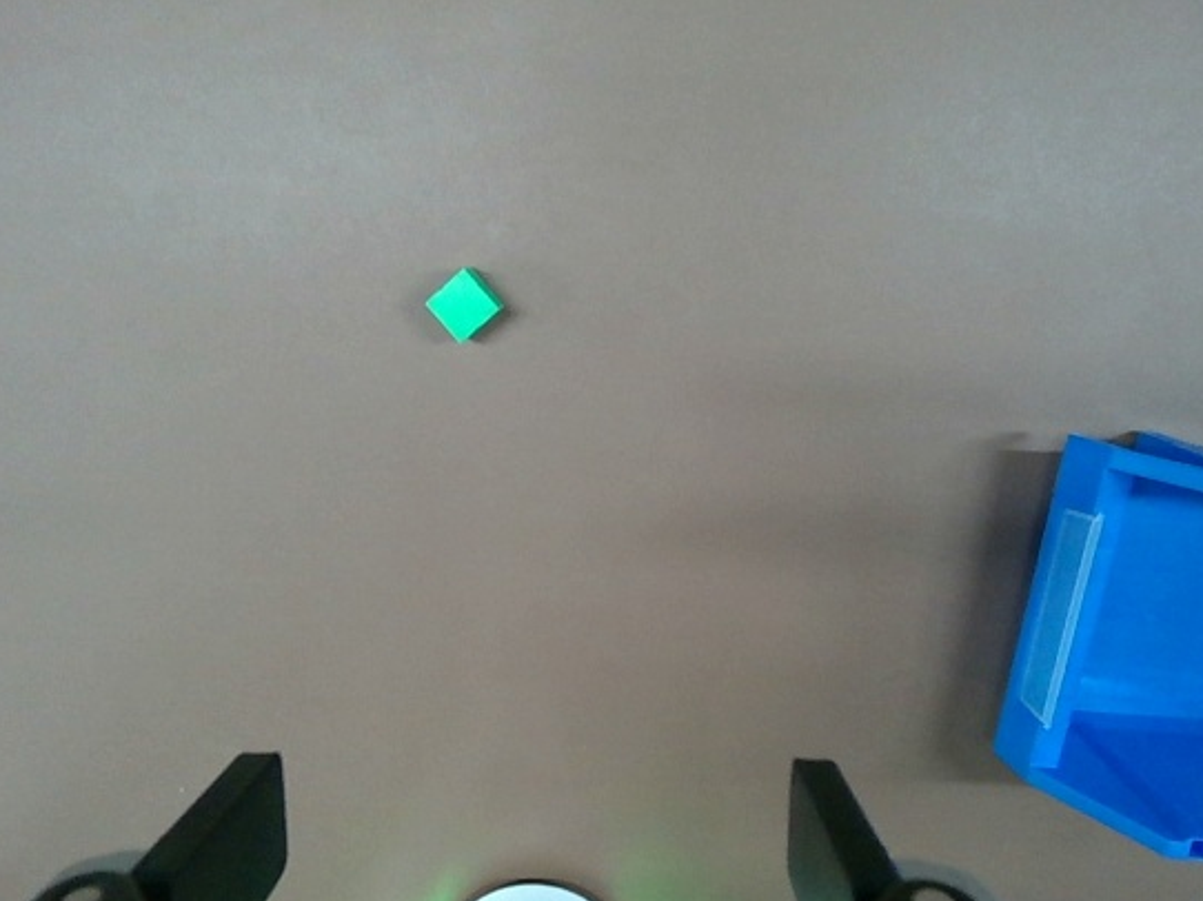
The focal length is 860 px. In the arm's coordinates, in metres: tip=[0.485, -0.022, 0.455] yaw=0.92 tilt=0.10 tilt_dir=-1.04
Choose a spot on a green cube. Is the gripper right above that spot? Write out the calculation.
Green cube: at (464, 305)
Where the gripper would land: (602, 461)
Gap right in the picture ≈ -0.086 m
Gap up in the picture ≈ 0.108 m
Picture right, in the arm's axes = (cos(yaw), sin(yaw)) = (cos(0.92), sin(0.92)) = (0.606, 0.796)
Picture up, in the arm's axes = (-sin(yaw), cos(yaw)) = (-0.796, 0.606)
Move = gap right × picture right + gap up × picture up = -0.086 × (0.606, 0.796) + 0.108 × (-0.796, 0.606) = (-0.138, -0.003) m
New position = tip + move = (0.485, -0.022) + (-0.138, -0.003) = (0.347, -0.025) m
Distance to move = √((-0.138)² + (-0.003)²) = 0.138 m
Lined up (within 0.02 m)? 0.138 ≥ 0.02, so no
